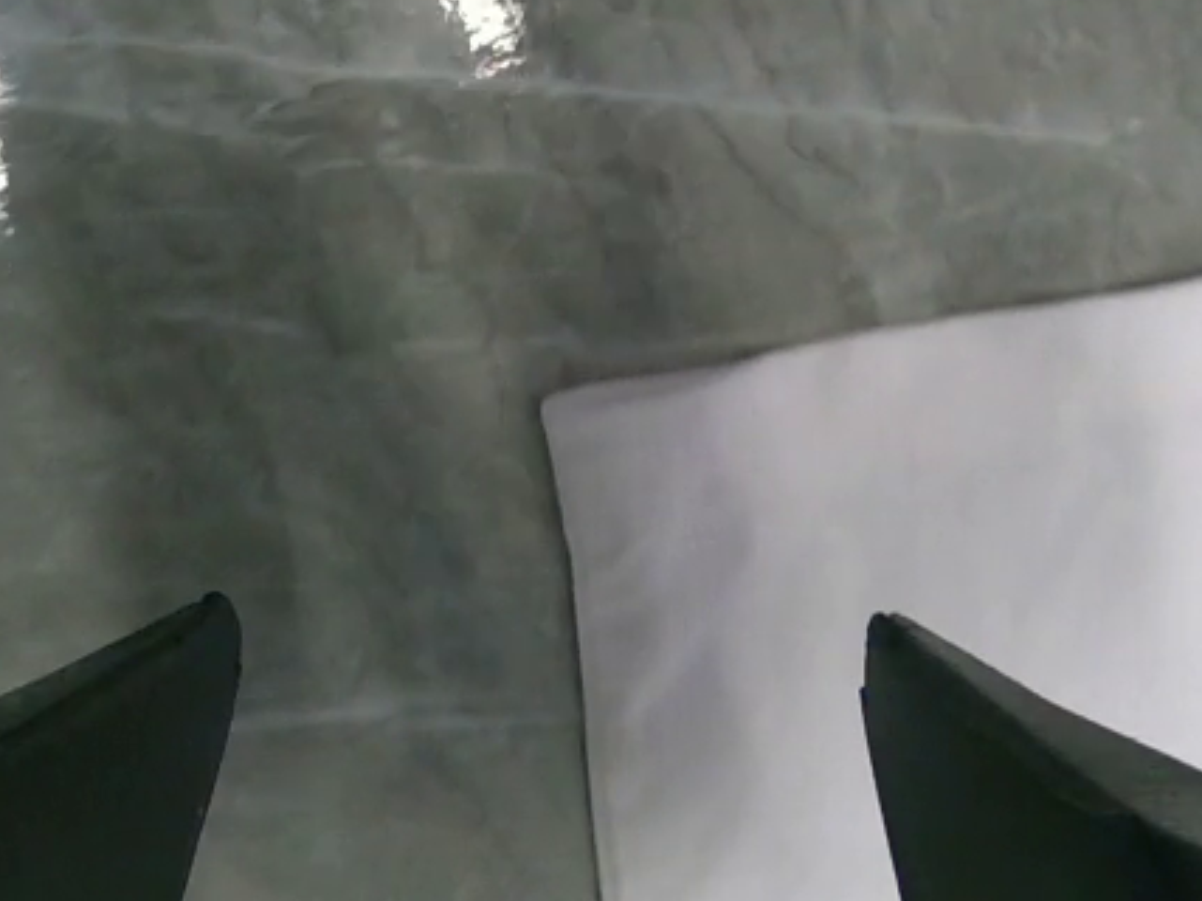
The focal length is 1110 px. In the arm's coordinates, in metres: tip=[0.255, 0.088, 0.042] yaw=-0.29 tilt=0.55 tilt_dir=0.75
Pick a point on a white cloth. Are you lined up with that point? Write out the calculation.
White cloth: pixel (1197, 508)
Going straight down, the gripper lands at: (494, 529)
Offset right in the picture ≈ 0.140 m
Offset up in the picture ≈ -0.010 m
Picture right, in the arm's axes = (cos(yaw), sin(yaw)) = (cos(-0.29), sin(-0.29)) = (0.958, -0.286)
Picture up, in the arm's axes = (-sin(yaw), cos(yaw)) = (0.286, 0.958)
Move = offset right × picture right + offset up × picture up = 0.140 × (0.958, -0.286) + (-0.010) × (0.286, 0.958) = (0.131, -0.050) m
Target = tip + move = (0.255, 0.088) + (0.131, -0.050) = (0.386, 0.038) m
Length of the move = √(0.131² + (-0.050)²) = 0.140 m
Lined up (within 0.02 m)? 0.140 ≥ 0.02, so no
